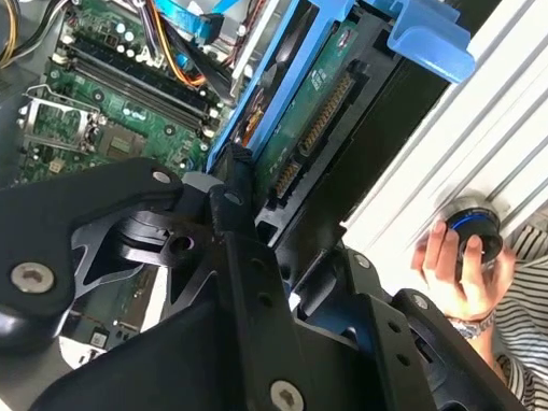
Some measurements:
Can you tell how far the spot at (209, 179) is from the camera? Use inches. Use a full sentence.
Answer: Looking through the camera, the spot at (209, 179) is about 5.0in away.
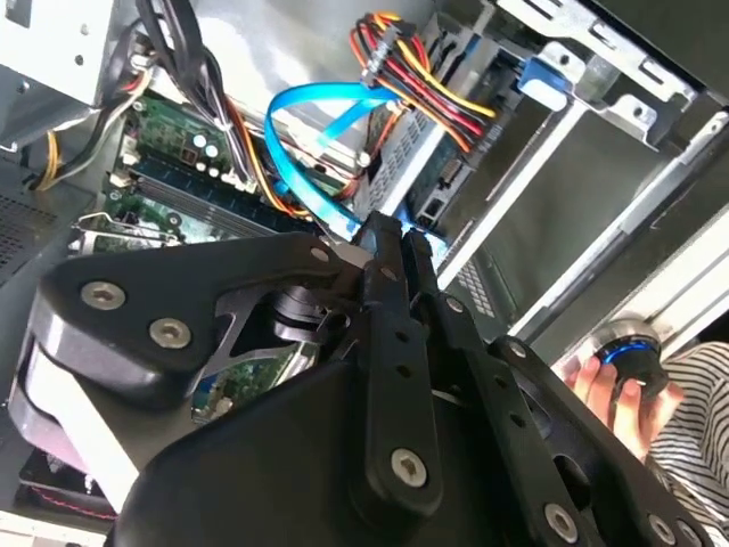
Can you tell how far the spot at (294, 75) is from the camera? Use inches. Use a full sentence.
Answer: Looking through the camera, the spot at (294, 75) is about 11.9in away.
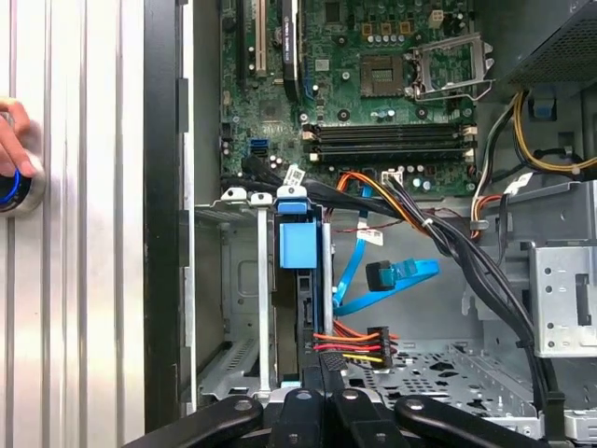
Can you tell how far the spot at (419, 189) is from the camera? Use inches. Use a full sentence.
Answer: Looking through the camera, the spot at (419, 189) is about 13.9in away.
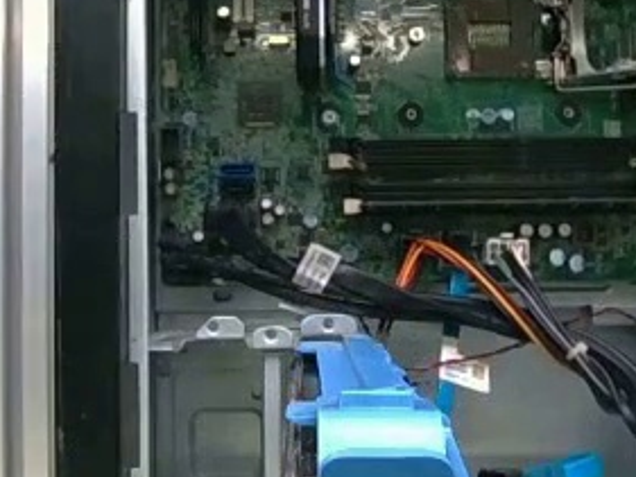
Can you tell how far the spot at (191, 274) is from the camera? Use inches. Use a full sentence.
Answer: Looking through the camera, the spot at (191, 274) is about 16.3in away.
